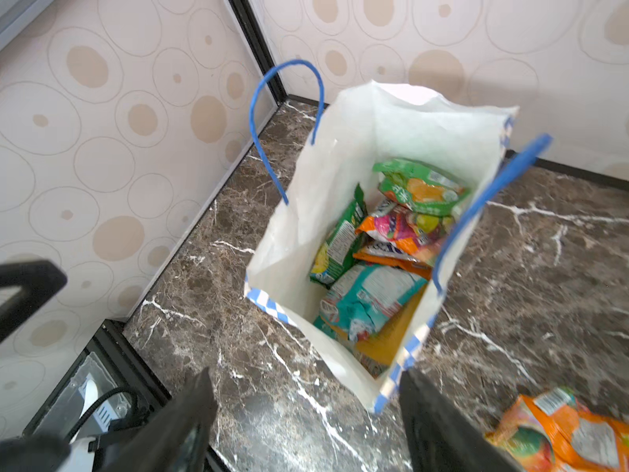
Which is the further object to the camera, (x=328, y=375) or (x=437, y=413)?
(x=328, y=375)

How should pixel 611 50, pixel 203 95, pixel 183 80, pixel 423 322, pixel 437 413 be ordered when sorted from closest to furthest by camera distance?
pixel 437 413
pixel 423 322
pixel 611 50
pixel 183 80
pixel 203 95

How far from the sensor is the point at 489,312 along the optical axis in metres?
0.427

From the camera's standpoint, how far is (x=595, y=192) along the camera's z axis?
0.452 metres

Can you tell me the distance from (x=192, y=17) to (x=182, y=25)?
0.030 meters

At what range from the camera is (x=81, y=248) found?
0.529m

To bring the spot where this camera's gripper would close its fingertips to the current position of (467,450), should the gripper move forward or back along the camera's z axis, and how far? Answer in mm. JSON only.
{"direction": "back", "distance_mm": 34}

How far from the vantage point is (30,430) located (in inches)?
22.31

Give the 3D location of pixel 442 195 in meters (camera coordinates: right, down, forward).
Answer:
(0.174, -0.052, 0.365)

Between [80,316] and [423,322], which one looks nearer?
[423,322]

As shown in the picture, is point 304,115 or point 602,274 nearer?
point 602,274

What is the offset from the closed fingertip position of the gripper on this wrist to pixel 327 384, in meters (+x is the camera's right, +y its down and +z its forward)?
(0.023, 0.184, 0.354)

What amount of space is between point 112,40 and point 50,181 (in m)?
0.253

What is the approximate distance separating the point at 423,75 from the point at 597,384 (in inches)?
20.72

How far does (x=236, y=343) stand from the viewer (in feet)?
1.706

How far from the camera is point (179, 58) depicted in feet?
1.788

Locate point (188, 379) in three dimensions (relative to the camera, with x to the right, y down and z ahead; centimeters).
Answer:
(-25.1, 26.5, 51.8)

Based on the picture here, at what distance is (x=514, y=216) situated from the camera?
18.57 inches

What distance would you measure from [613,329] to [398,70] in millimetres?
524

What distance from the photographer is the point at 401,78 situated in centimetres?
54.9

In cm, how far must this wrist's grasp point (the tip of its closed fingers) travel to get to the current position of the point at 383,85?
29.8

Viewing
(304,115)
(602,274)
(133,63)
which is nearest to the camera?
(602,274)

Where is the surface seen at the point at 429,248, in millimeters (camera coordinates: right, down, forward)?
(165, 17, 387)

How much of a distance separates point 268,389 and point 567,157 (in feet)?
2.185

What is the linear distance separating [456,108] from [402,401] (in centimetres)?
28.9

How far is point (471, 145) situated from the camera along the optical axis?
0.313 meters

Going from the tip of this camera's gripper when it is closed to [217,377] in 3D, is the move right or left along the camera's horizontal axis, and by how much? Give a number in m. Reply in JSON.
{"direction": "left", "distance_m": 0.185}
